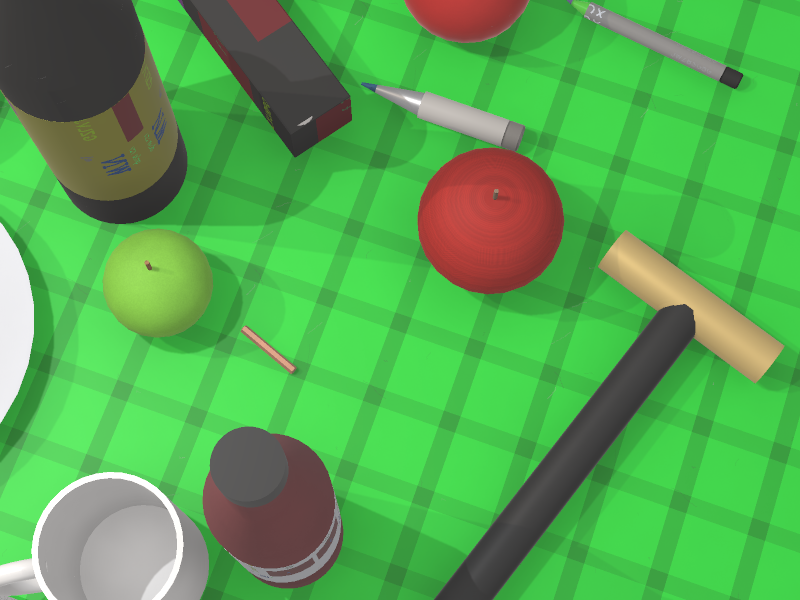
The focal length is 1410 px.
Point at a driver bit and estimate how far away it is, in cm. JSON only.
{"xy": [268, 349], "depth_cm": 80.5}
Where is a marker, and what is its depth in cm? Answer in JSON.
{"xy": [455, 116], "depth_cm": 83.3}
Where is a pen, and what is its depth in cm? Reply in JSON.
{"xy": [658, 43], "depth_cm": 85.4}
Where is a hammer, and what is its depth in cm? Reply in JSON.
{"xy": [613, 405], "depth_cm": 77.5}
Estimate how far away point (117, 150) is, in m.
0.732
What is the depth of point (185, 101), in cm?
85.3
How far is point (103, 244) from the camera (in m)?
0.827
